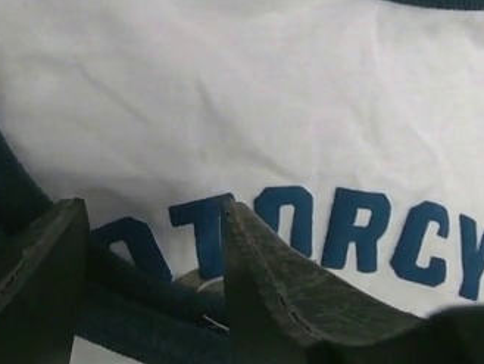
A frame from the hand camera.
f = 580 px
distance, fingertips to the fabric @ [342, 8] ... 3in.
